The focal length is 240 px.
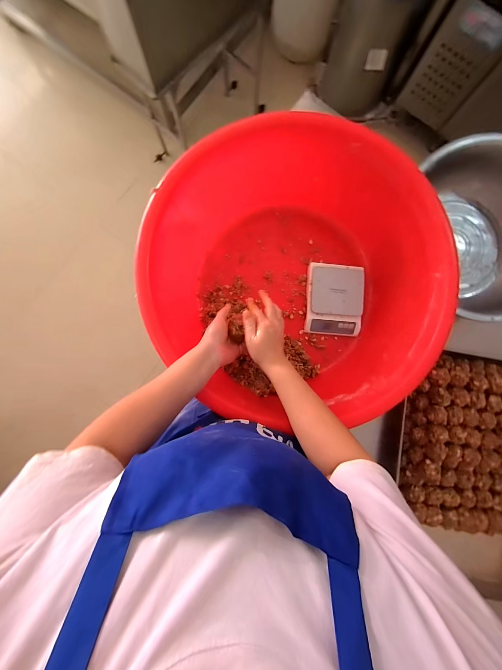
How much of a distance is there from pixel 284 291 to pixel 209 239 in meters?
0.242

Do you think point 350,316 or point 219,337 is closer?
point 219,337

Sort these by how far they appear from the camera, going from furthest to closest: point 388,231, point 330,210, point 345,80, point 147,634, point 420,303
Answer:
1. point 345,80
2. point 330,210
3. point 388,231
4. point 420,303
5. point 147,634

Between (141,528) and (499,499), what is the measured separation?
0.873 m

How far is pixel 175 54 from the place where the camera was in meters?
1.020

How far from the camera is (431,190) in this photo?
50.3 centimetres

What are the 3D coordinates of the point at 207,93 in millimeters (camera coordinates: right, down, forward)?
(-284, -1566, 1574)

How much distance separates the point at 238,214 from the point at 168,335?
0.394 meters

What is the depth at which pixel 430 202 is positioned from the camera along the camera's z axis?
510 millimetres

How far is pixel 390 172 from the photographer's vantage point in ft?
1.760

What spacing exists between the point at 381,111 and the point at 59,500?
248.1 cm

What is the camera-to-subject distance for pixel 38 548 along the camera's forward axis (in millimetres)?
183

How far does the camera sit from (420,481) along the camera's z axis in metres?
0.598

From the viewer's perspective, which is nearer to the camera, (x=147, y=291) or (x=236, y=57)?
(x=147, y=291)

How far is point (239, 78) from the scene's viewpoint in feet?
5.313

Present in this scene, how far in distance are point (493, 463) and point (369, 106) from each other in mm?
2137

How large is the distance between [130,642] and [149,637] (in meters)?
0.010

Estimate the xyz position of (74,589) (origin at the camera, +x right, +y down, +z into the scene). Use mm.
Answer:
(-117, 169, 161)

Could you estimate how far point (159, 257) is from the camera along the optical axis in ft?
1.611

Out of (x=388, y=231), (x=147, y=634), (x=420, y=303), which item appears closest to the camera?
(x=147, y=634)

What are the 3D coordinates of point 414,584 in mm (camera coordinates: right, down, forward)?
(127, 193, 188)

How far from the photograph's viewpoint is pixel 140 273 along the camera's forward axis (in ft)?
1.518

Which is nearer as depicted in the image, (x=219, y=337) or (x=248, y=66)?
(x=219, y=337)
